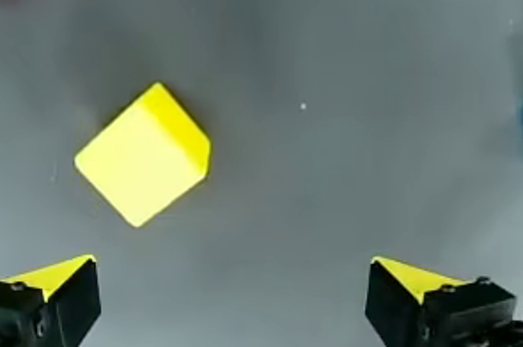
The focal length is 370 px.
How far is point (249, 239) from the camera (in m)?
0.152
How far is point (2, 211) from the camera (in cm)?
14.8
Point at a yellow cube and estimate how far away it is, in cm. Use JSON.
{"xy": [149, 154], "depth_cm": 10.9}
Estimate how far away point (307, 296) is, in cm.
16.1
